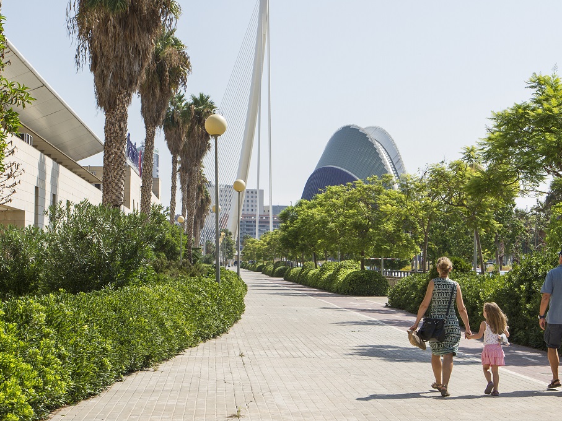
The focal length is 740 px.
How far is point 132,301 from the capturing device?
33.2ft

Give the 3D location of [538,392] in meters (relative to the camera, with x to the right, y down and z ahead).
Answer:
(2.92, 2.07, 8.30)

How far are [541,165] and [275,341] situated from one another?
657 centimetres

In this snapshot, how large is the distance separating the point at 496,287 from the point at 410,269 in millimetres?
53769

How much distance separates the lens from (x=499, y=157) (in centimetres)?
1601

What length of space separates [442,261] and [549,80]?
332 inches

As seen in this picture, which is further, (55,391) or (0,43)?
(0,43)

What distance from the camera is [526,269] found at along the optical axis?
1412 cm

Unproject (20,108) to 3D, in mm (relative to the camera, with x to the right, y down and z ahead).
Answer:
(-10553, -4133, 30540)

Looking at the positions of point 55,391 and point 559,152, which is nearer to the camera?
point 55,391

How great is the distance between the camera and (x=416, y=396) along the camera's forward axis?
26.5 ft

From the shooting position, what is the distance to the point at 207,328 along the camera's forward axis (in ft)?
46.1

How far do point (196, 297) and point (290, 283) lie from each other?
41.1 metres

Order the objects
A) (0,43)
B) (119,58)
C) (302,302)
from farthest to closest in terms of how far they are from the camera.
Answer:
1. (302,302)
2. (119,58)
3. (0,43)

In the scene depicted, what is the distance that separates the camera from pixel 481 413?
23.3ft

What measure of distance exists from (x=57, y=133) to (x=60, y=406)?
33.4 m

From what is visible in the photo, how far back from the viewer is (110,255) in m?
15.8

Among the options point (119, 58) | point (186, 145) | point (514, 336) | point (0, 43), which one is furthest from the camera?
point (186, 145)

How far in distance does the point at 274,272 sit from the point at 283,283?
2261cm

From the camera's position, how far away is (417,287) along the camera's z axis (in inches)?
901

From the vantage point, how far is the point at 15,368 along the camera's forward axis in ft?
19.9

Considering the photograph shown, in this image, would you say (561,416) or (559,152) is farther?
(559,152)

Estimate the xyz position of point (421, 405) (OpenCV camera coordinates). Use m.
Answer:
(1.43, 1.99, 7.49)
